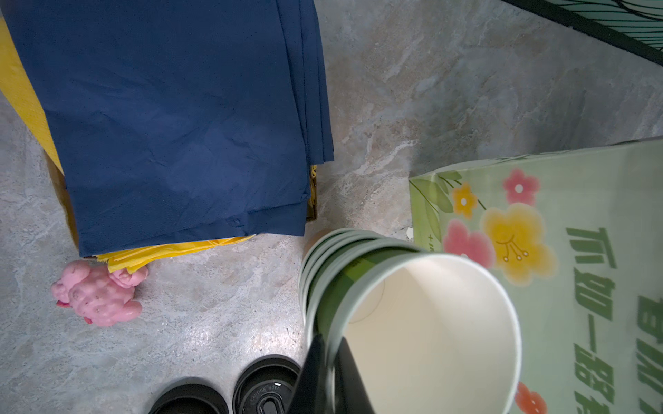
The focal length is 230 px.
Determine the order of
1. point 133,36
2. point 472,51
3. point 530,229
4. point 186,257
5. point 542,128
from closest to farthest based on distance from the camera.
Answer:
point 530,229 → point 133,36 → point 186,257 → point 472,51 → point 542,128

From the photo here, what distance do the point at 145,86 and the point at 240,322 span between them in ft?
0.796

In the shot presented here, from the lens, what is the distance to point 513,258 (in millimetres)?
169

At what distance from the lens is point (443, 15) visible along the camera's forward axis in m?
0.299

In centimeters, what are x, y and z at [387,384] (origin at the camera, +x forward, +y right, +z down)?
(13.2, 3.5, 9.1)

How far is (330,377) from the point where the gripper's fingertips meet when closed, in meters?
0.017

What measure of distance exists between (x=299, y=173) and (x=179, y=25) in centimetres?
15.1

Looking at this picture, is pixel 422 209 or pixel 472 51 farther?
pixel 472 51

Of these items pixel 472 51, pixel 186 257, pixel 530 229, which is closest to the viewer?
pixel 530 229

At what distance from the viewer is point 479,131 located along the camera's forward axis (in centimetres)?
31.9

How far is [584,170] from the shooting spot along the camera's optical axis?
121mm

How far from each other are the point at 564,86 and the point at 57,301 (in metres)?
0.690

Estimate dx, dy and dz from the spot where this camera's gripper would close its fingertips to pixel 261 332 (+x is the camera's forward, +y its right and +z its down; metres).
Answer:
(0.189, -0.079, 0.085)

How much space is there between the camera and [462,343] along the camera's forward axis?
12.3cm

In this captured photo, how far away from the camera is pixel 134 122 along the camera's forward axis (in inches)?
7.83

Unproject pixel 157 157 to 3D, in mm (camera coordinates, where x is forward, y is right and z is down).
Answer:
(207, -150, -47)

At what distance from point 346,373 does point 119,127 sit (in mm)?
247

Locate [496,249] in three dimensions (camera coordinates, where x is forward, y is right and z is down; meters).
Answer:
(0.182, 0.133, 0.027)

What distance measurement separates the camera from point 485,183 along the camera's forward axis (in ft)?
0.601

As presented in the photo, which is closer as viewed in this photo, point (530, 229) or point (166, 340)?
point (530, 229)

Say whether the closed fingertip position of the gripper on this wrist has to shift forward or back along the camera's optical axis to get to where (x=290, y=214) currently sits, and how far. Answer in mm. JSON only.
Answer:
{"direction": "forward", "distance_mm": 124}

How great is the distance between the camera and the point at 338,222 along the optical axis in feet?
0.957

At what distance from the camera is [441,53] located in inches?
11.90

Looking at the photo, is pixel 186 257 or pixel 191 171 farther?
pixel 186 257

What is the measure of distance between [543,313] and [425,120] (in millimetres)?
231

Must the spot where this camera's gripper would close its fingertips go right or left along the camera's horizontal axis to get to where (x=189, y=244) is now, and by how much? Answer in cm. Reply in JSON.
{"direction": "left", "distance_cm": 12.7}

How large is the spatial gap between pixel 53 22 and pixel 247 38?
0.456 ft
